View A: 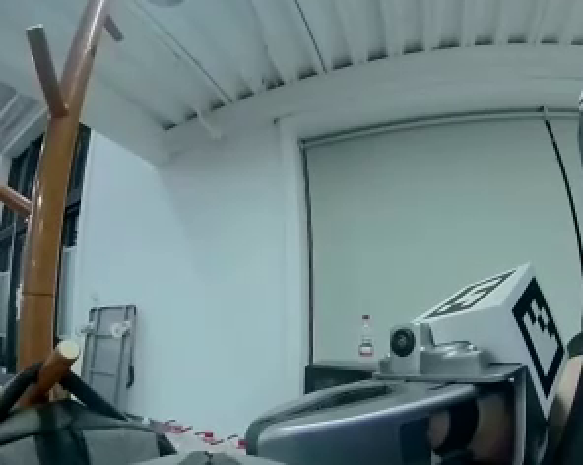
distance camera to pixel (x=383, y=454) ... 0.1 m
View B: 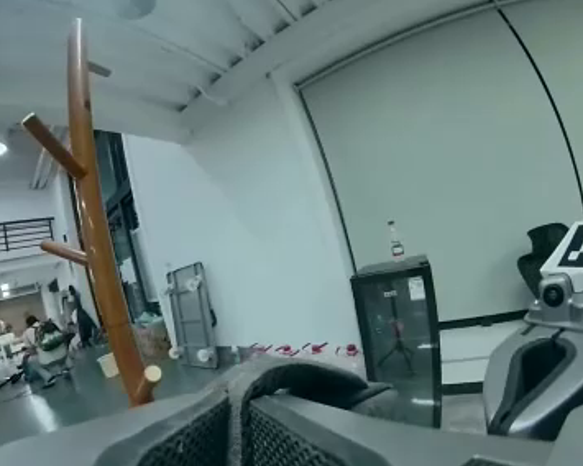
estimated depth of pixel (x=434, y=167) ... 1.8 m
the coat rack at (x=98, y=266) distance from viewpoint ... 0.2 m
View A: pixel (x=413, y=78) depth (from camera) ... 2.0 m
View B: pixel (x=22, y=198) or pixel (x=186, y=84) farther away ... pixel (x=22, y=198)
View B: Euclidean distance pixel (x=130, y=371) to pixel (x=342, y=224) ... 1.9 m
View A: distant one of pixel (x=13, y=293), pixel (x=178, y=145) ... pixel (x=13, y=293)
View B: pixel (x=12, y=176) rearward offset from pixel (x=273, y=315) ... 1.0 m
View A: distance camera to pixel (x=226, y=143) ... 2.4 m
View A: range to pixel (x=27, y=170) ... 3.6 m
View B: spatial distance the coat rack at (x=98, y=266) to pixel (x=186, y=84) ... 2.4 m
